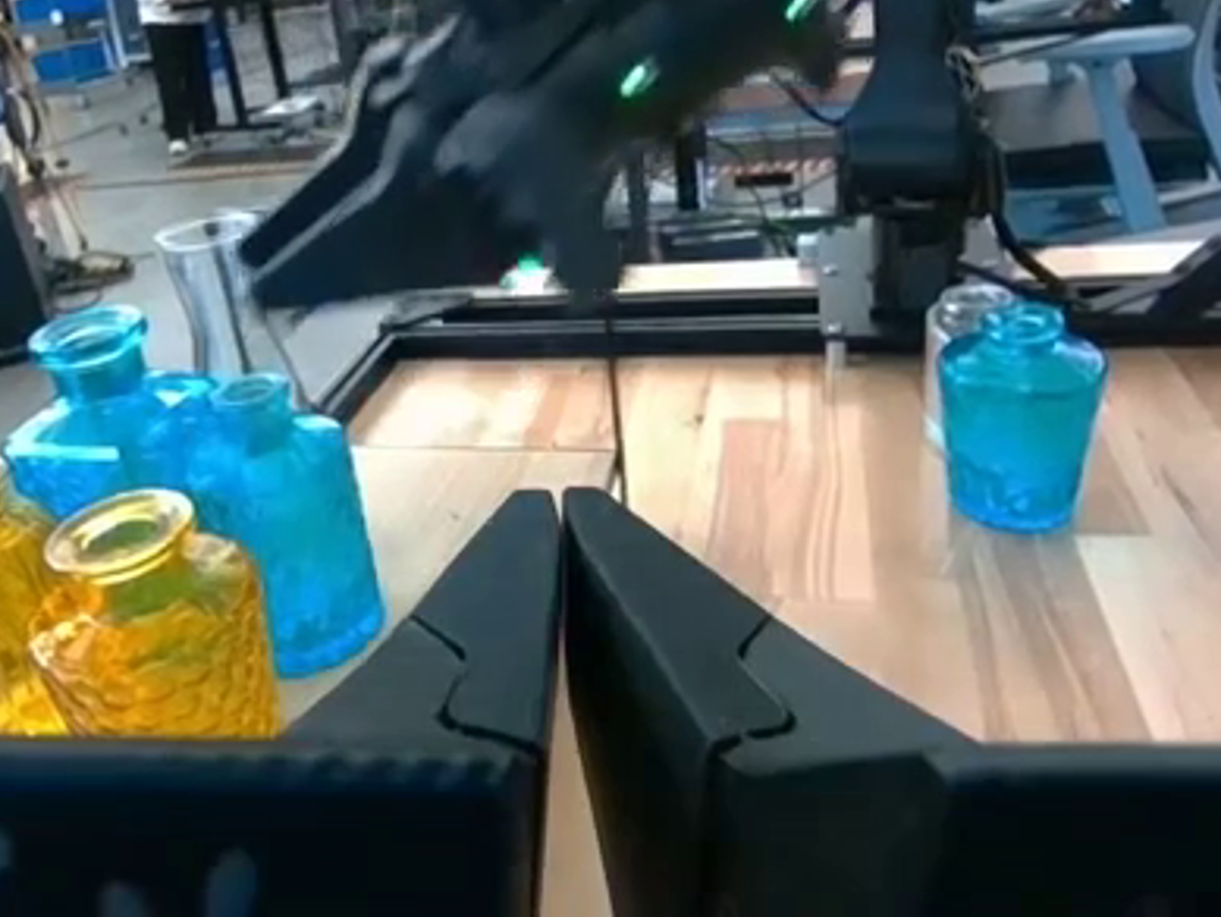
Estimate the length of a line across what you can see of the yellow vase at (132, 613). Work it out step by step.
Real span ≈ 7.0 cm
Endpoints: (39, 613), (262, 613)
Span in pixels = 262 − 39 = 223 px
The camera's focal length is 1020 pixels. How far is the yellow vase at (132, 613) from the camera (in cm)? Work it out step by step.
Distance from the camera = focal length × real span ÷ span in pixels = 1020 × 7.0 ÷ 223 = 32.0 cm
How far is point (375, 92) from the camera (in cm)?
34.8
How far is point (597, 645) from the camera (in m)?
0.084
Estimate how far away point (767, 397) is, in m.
0.631
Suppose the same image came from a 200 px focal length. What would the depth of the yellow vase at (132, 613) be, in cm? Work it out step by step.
Distance from the camera = focal length × real span ÷ span in pixels = 200 × 7.0 ÷ 223 = 6.3 cm
